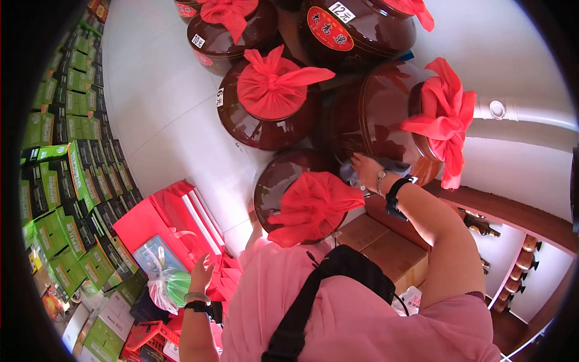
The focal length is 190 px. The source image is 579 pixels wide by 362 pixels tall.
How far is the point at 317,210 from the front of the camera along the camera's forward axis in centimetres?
61.2

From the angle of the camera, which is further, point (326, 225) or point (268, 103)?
point (326, 225)

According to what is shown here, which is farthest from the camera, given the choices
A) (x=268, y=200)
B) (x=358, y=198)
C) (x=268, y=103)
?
(x=268, y=200)

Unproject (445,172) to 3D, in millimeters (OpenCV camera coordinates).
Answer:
(381, -46, 390)

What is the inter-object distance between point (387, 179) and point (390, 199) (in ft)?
0.183

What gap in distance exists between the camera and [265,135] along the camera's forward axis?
782mm

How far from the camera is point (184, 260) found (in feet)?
2.302

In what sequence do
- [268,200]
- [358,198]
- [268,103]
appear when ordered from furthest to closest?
[268,200], [358,198], [268,103]

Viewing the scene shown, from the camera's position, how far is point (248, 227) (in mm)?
1179

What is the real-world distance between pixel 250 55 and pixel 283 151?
0.420 metres

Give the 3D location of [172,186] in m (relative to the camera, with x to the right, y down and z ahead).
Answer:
(-0.702, -0.015, 0.821)

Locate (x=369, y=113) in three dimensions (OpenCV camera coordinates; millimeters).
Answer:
(295, -339, 745)

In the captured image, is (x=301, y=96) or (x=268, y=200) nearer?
(x=301, y=96)

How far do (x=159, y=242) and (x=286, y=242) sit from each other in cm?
59.5

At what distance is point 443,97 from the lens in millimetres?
324

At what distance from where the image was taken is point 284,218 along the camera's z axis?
0.609 meters

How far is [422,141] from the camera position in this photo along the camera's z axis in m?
0.389

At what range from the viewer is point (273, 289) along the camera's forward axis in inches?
12.57

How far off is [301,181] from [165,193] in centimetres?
66.7

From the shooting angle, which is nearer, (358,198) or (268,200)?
(358,198)

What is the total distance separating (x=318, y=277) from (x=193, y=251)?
2.039 ft

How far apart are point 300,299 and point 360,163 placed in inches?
15.05

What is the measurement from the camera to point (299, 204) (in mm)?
608
